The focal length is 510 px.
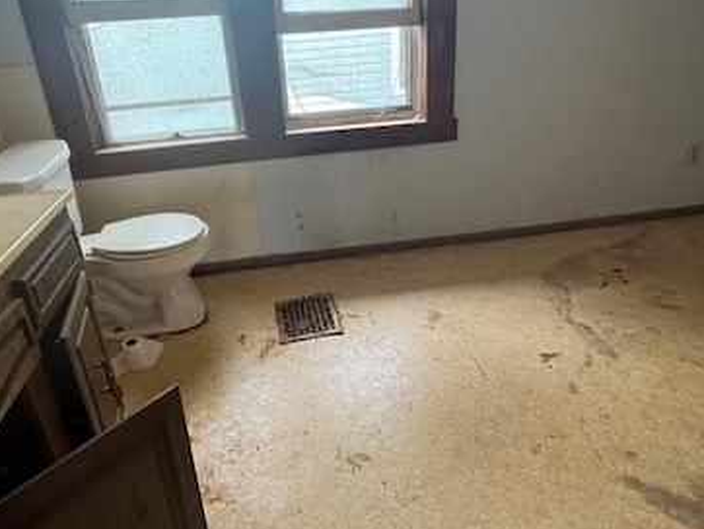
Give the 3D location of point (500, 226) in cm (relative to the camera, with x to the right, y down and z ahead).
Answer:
(75, -20, 261)

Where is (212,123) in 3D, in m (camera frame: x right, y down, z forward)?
(-0.61, -0.63, 2.17)

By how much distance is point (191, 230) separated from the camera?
1876mm

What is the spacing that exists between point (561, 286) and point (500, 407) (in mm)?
813

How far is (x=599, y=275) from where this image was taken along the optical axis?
228cm

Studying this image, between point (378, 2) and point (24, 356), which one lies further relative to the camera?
point (378, 2)

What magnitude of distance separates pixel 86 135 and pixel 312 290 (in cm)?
114

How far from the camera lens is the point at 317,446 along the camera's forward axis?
1.51 meters

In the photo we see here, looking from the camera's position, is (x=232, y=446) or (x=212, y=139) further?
(x=212, y=139)

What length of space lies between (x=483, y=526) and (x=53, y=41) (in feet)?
7.08

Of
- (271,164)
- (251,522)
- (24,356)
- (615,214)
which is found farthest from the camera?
(615,214)

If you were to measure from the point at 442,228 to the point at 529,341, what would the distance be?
825 mm

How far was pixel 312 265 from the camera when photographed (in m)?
2.45

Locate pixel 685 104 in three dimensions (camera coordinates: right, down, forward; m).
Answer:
(1.62, -0.79, 2.48)

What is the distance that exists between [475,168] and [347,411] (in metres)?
1.37

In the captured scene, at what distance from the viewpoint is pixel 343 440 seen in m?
1.53

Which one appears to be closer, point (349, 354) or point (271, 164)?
point (349, 354)

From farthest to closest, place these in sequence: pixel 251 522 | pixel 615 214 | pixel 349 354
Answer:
pixel 615 214, pixel 349 354, pixel 251 522

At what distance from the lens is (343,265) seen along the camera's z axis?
244 centimetres

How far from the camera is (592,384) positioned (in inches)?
66.6

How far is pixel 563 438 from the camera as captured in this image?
151cm

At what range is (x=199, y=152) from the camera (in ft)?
6.99

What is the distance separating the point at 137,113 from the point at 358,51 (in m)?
0.99
